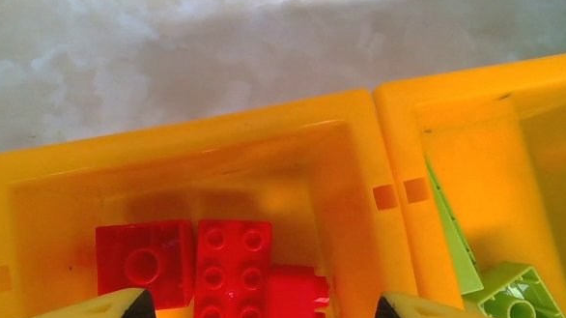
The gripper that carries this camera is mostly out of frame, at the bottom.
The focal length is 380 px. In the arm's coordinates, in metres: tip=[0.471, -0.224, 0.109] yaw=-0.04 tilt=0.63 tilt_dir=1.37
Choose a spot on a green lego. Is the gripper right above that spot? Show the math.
Green lego: at (515, 297)
Going straight down, the gripper lands at: (245, 279)
Gap right in the picture ≈ 0.120 m
Gap up in the picture ≈ -0.009 m
Picture right, in the arm's axes = (cos(yaw), sin(yaw)) = (cos(-0.04), sin(-0.04)) = (0.999, -0.040)
Picture up, in the arm's axes = (-sin(yaw), cos(yaw)) = (0.040, 0.999)
Move = gap right * picture right + gap up * picture up = 0.120 * (0.999, -0.040) + (-0.009) * (0.040, 0.999) = (0.120, -0.014) m
New position = tip + move = (0.471, -0.224) + (0.120, -0.014) = (0.591, -0.238) m
Distance to move = sqrt(0.120^2 + (-0.014)^2) = 0.121 m
Lined up (within 0.02 m)? 0.121 >= 0.02, so no
